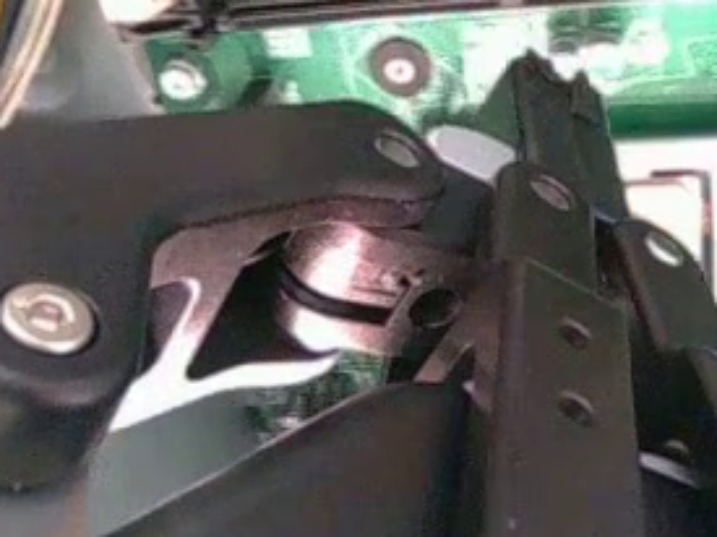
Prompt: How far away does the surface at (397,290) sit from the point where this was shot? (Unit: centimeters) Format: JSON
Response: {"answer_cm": 11.5}

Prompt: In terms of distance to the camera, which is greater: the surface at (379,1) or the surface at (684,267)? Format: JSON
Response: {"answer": "surface at (379,1)"}

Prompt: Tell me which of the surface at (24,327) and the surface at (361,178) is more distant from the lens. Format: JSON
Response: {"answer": "surface at (361,178)"}

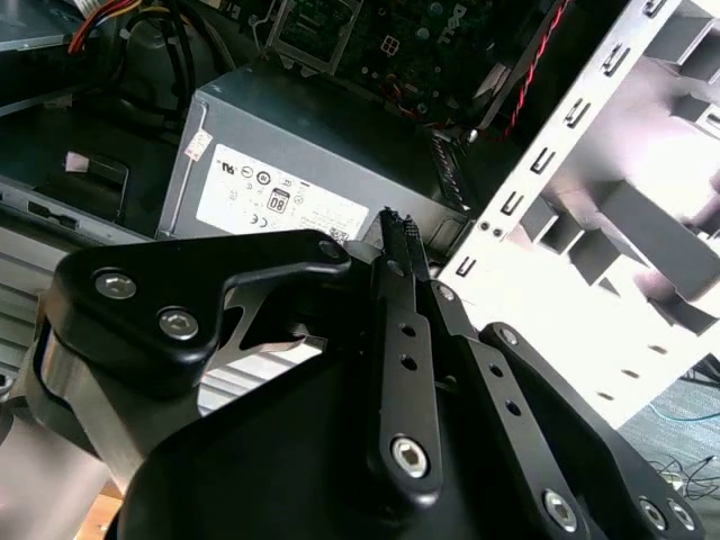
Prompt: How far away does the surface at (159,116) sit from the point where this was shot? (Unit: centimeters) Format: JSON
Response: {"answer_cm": 34.8}

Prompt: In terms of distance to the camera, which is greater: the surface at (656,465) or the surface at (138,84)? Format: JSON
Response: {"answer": "surface at (656,465)"}

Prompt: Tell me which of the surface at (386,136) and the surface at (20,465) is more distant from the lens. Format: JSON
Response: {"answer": "surface at (20,465)"}

